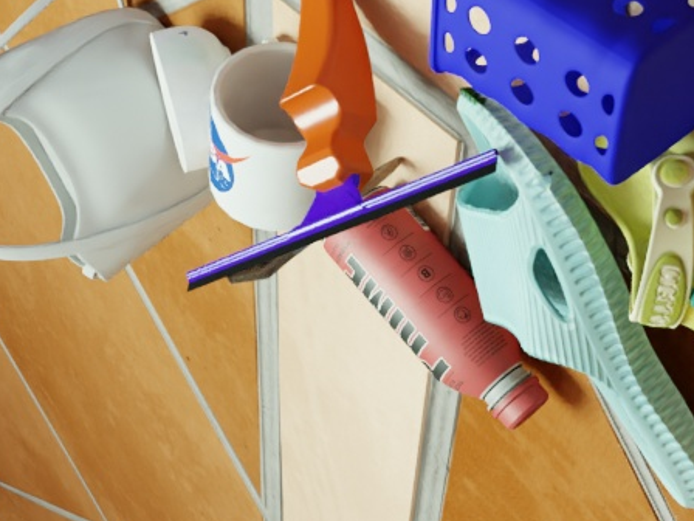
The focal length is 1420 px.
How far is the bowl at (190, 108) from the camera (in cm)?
103.0
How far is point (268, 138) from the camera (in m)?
0.91
